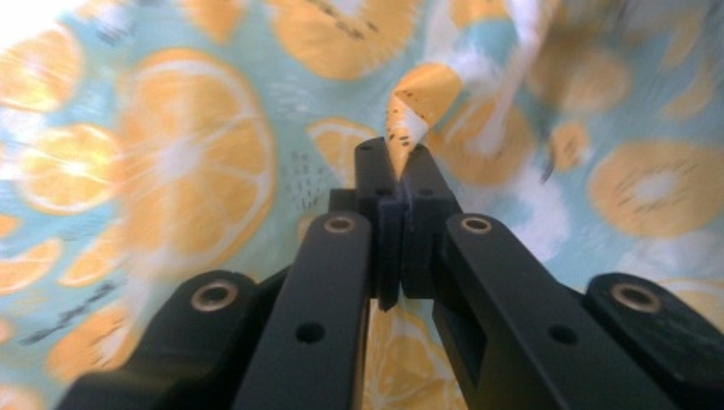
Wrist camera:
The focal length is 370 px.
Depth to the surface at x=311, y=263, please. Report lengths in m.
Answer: 0.070m
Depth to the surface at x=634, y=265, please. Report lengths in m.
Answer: 0.145m
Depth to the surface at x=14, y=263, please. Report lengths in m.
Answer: 0.153m
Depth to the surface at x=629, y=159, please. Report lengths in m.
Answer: 0.156m
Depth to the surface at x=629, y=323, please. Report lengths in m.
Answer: 0.056m
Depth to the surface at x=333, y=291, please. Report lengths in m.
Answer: 0.063m
